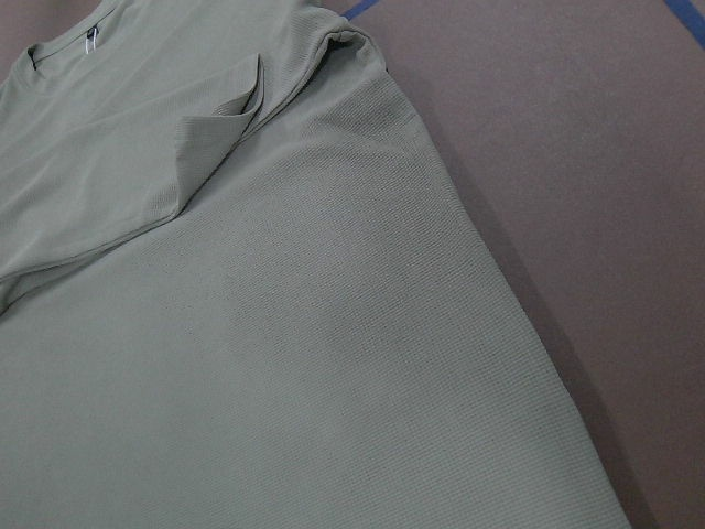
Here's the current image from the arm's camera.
<question>Distance from camera: which is greater, the point at (64, 28) or the point at (67, 472)?</question>
<answer>the point at (64, 28)</answer>
<question>In terms of distance to the camera, which is greater: the point at (23, 506) or the point at (684, 439)?</question>
<answer>the point at (23, 506)</answer>
<question>From this vantage point, how far off is the point at (435, 169)?</question>
<answer>31.7 centimeters</answer>
<question>Estimate how far from the lens the point at (387, 397) is.</question>
<answer>29.0 centimeters</answer>
<question>From this vantage point, how far off is the point at (250, 446)?</question>
<answer>31.9 centimeters</answer>
